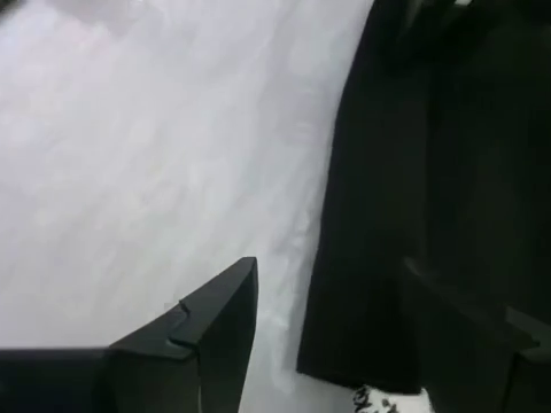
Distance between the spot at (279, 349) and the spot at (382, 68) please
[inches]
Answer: About 5.8 inches, straight-line.
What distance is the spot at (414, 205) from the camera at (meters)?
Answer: It's 0.165 meters away.
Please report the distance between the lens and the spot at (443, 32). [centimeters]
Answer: The camera is 18.8 centimeters from the spot at (443, 32).
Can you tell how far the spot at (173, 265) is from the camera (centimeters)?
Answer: Looks like 15.5 centimeters.
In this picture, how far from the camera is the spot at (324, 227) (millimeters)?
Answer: About 163 millimeters.
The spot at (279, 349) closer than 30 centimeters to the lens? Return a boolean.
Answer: True
